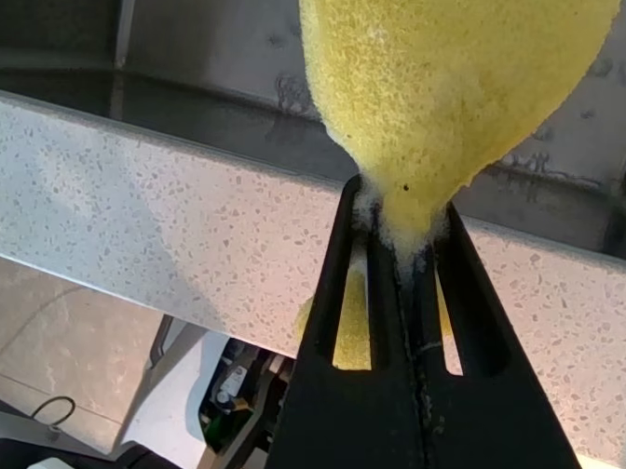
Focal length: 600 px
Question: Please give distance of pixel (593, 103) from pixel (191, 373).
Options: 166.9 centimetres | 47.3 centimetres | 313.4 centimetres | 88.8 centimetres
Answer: 88.8 centimetres

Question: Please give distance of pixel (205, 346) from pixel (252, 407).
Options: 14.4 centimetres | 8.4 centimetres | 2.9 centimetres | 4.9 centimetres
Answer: 14.4 centimetres

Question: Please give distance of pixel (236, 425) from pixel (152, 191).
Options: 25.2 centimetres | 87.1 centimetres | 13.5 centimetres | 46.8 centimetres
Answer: 87.1 centimetres

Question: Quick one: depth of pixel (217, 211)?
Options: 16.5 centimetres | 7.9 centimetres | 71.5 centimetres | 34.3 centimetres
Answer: 34.3 centimetres

